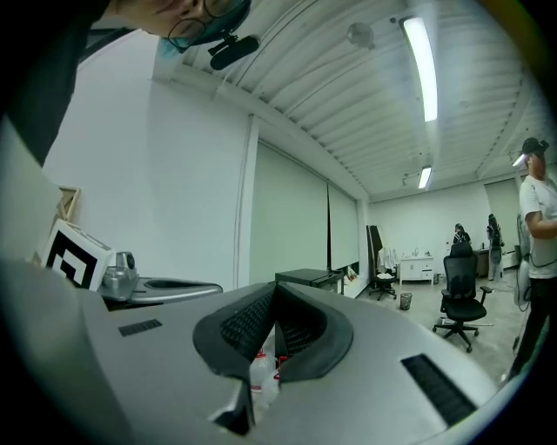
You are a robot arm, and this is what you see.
**Question:** How far is the spot at pixel (248, 240) from where the picture was taken?
**Answer:** 1.1 m.

**Question:** Not the pixel distance, the real one: how far is the spot at pixel (335, 224) from the fridge at (309, 279)?
**Answer:** 2.1 m.

**Question:** Tell me the distance from the viewpoint to the spot at pixel (325, 207).
**Answer:** 2.5 m.

**Question:** Tell me the distance from the viewpoint to the spot at pixel (348, 170).
**Answer:** 2.8 m.

**Question:** Which is farther from the spot the photo was taken from, the fridge at (309, 279) or the spot at pixel (314, 130)?
**Answer:** The spot at pixel (314, 130).

